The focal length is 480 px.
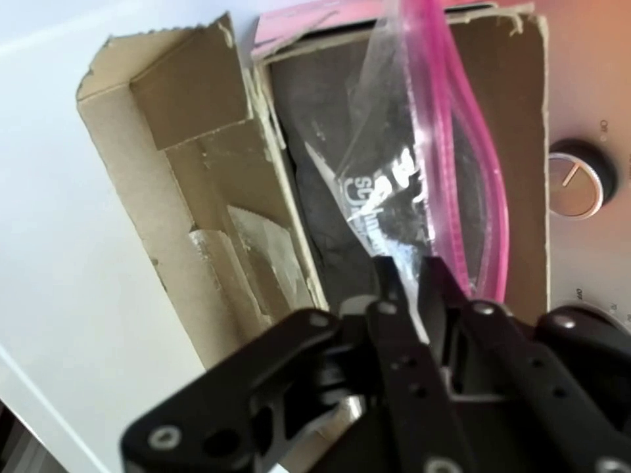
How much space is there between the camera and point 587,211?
0.303 m

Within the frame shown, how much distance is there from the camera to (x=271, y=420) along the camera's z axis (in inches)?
3.96

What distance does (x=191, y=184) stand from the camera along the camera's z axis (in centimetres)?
25.1

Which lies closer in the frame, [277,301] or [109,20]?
[277,301]

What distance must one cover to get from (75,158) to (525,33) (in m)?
0.346

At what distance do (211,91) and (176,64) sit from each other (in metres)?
0.026

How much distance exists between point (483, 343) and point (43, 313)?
460mm

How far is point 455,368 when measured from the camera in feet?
0.435

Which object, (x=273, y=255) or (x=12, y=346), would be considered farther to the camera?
(x=12, y=346)

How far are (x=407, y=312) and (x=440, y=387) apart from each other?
3.9cm

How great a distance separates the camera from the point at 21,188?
1.303ft

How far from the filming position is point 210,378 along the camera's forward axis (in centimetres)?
9.9

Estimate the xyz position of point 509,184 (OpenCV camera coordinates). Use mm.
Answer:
(86, -23, 214)

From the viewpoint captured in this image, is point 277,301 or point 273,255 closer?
point 273,255

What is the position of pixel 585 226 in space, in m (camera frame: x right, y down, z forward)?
(0.184, -0.007, 0.327)

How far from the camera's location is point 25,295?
1.468ft

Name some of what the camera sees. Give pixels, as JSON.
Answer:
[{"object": "loose pink zip", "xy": [442, 144]}, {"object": "clear bag", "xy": [384, 203]}]

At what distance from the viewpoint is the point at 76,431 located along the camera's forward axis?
0.535 metres
